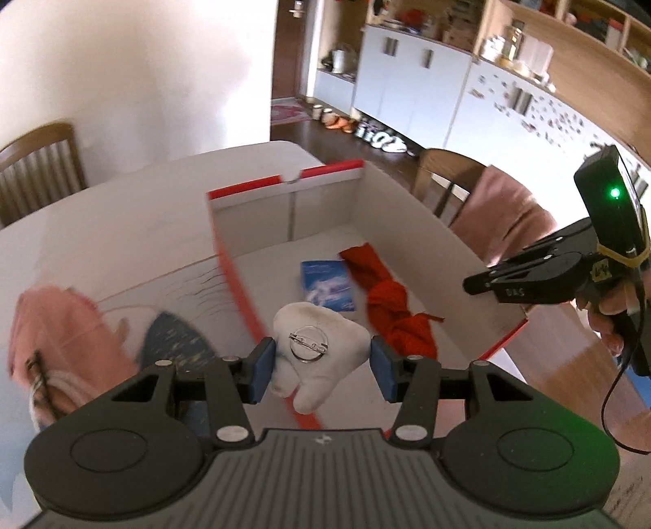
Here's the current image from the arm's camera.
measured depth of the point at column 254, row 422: 25.4 centimetres
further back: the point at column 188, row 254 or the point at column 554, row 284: the point at column 188, row 254
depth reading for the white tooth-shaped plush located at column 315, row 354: 14.0 centimetres
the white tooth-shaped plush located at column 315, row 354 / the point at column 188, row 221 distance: 35.8 centimetres
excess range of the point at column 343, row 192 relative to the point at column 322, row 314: 24.3 centimetres
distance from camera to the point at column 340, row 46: 235.6 centimetres
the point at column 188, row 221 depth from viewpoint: 41.8 centimetres
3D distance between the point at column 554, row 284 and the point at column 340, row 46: 309.9 centimetres
